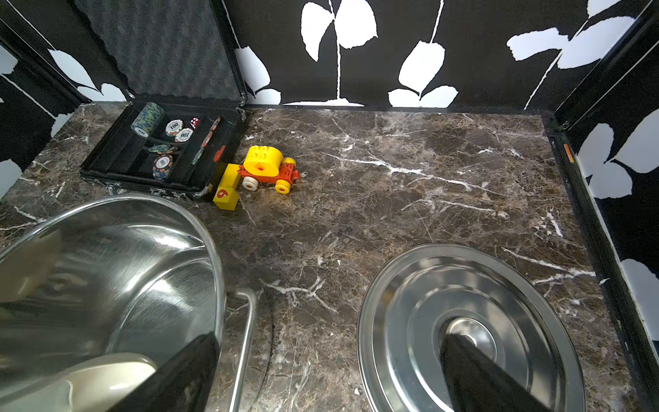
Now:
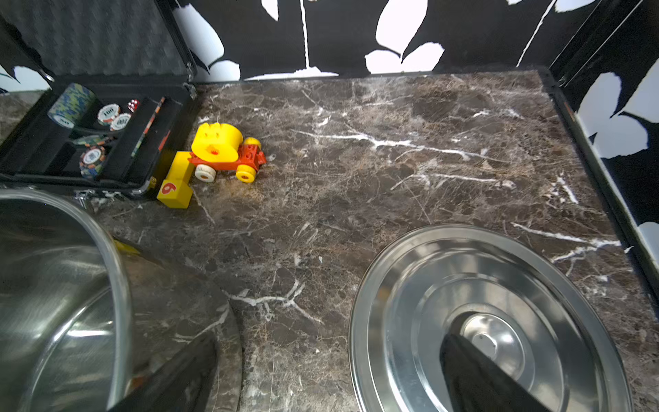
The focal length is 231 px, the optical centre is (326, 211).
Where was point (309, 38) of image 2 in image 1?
[341, 76]
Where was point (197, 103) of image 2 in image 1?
[245, 123]
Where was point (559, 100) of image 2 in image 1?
[559, 142]
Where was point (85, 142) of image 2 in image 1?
[157, 150]
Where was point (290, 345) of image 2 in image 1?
[310, 327]
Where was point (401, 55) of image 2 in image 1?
[419, 93]
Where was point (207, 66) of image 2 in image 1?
[254, 92]
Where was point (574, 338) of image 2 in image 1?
[542, 347]
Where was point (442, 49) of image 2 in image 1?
[456, 92]
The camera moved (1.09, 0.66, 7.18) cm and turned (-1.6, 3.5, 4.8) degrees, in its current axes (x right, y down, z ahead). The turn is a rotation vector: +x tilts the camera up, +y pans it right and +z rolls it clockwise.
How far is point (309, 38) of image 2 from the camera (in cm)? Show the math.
Same point in image 1: (341, 76)
Lens distortion: small, but non-square pixels can throw off triangulation
Depth ~ 41.4 cm
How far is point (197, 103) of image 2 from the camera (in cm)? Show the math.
Same point in image 1: (245, 123)
Lens distortion: small, but non-square pixels can throw off triangulation
Depth ~ 42.2 cm
